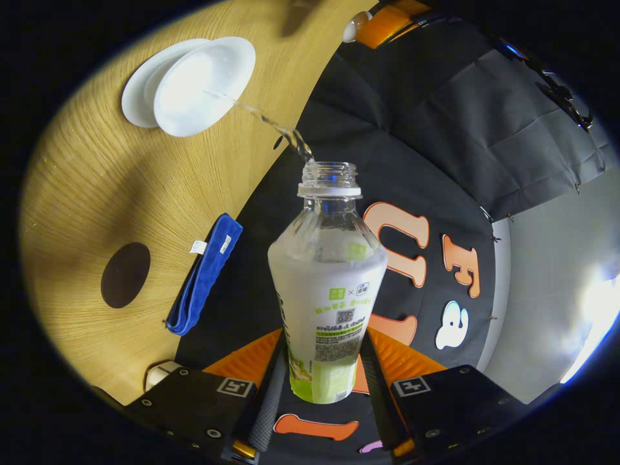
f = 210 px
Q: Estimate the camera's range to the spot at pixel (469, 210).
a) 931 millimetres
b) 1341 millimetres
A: a
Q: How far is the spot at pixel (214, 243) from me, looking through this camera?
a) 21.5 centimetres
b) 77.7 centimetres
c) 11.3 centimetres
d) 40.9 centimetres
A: d
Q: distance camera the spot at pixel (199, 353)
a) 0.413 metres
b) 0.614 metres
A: a
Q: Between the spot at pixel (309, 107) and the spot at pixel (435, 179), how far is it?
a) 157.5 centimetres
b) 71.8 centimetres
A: b
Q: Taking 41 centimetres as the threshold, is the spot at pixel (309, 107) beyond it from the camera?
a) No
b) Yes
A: b
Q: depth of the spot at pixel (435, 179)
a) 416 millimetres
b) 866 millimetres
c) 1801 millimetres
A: b
